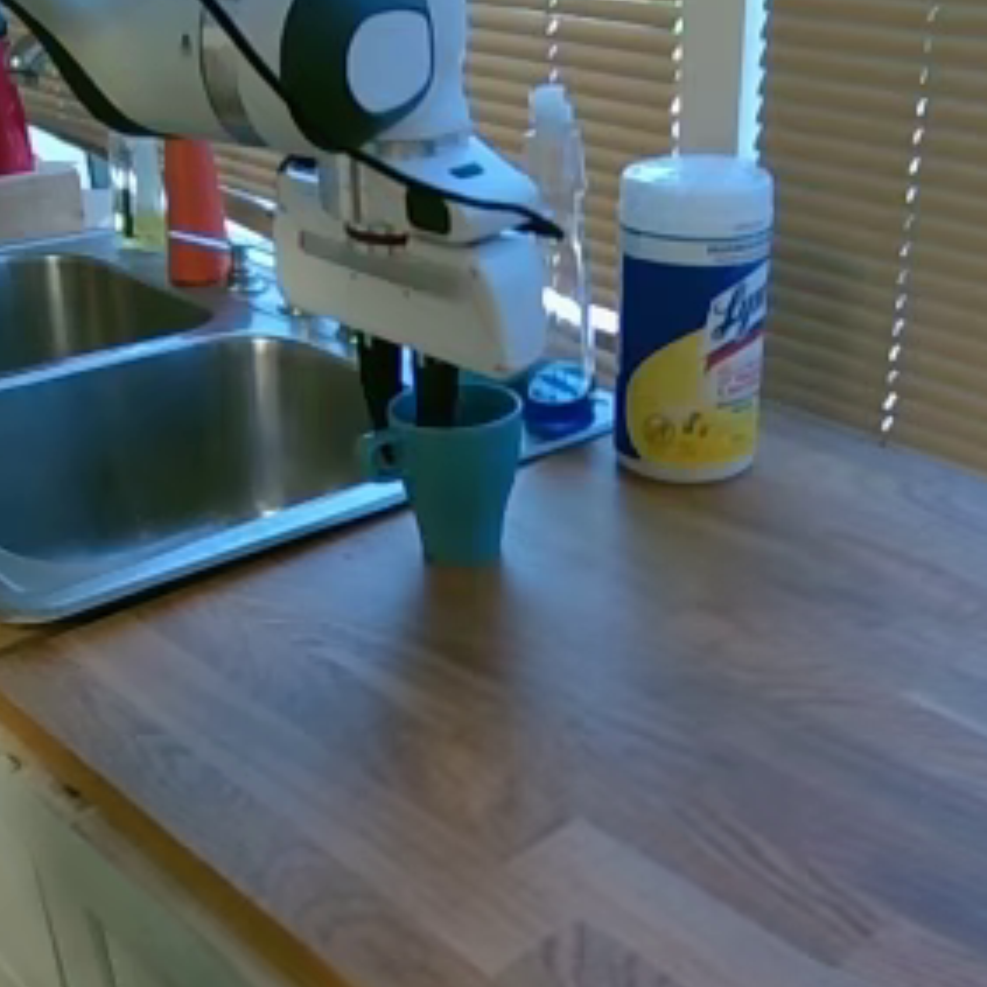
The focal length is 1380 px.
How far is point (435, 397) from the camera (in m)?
0.83
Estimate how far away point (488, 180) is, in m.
0.74
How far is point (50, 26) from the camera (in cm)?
64.8
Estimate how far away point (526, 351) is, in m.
0.77
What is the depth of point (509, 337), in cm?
76.0
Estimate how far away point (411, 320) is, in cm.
80.3
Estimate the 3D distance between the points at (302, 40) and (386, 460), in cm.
30.6
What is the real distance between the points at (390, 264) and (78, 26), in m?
0.21
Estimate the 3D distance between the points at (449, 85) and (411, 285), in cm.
11.0
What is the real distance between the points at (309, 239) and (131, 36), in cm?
19.4
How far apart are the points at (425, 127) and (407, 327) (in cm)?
11.7
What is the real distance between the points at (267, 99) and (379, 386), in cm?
24.0
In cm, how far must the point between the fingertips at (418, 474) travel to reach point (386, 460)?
2.2
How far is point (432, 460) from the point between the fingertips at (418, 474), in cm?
3.5
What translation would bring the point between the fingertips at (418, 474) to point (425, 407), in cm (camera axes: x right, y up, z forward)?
1.1, 3.3, -5.2
